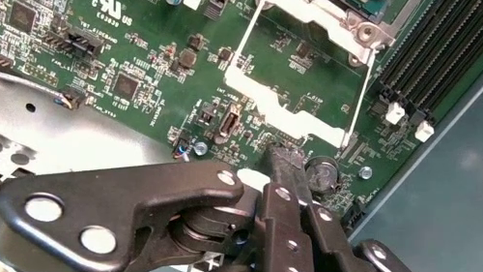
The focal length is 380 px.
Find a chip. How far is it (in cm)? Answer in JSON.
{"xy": [21, 19], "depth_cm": 19.1}
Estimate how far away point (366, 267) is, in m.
0.101
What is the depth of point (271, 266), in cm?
8.2
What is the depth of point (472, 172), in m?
0.182
